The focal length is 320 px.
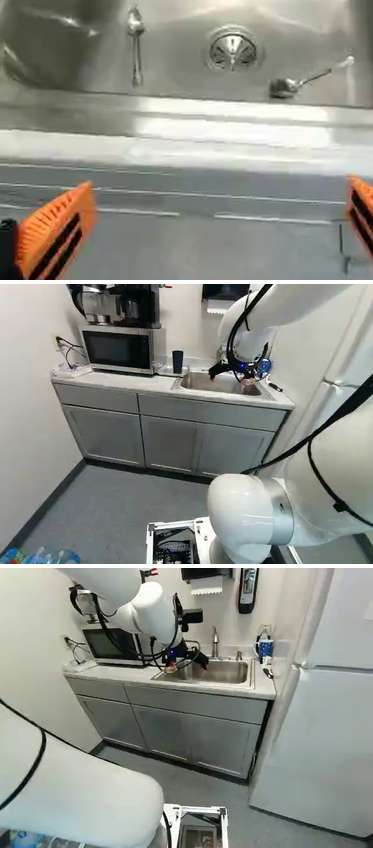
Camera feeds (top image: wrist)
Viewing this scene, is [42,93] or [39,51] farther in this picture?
[39,51]

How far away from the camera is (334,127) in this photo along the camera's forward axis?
0.297 metres

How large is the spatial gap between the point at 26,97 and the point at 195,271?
682mm

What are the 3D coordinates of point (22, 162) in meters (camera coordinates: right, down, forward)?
(-0.159, 0.021, 0.335)

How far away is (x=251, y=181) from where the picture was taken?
32.3 cm

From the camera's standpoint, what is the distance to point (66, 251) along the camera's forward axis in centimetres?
16.2

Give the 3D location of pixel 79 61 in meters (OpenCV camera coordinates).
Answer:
(-0.160, -0.121, 0.500)

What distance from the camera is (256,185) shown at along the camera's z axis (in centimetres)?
33.2

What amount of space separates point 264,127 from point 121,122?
140 millimetres

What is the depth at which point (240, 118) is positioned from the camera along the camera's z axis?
31.1 centimetres

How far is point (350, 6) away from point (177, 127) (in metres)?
0.466

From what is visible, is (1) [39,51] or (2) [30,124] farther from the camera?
(1) [39,51]

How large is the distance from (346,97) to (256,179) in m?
0.248

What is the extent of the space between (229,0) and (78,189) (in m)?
0.546

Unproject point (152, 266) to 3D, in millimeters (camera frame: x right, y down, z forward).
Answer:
(-86, 331, 894)

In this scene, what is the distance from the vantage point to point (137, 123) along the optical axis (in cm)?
32.3

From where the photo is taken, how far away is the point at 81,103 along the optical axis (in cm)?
33.6

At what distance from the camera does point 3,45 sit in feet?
1.245

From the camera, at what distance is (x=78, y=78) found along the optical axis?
1.632 ft

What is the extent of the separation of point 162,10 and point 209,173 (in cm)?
42.1
